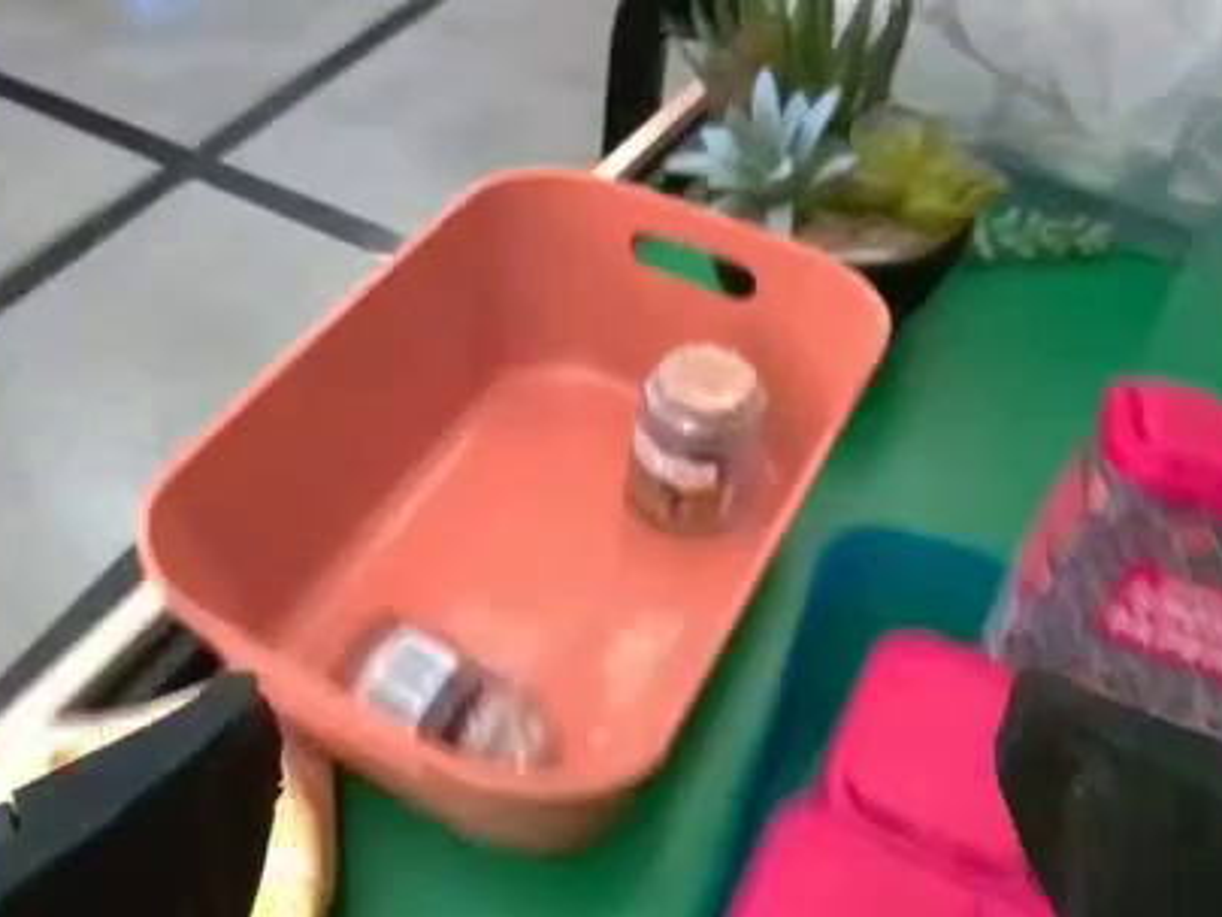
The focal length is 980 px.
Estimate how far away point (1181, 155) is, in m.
0.416
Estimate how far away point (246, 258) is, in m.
1.763
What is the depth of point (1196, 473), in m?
0.191
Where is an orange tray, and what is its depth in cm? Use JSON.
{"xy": [400, 485], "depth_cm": 34.0}
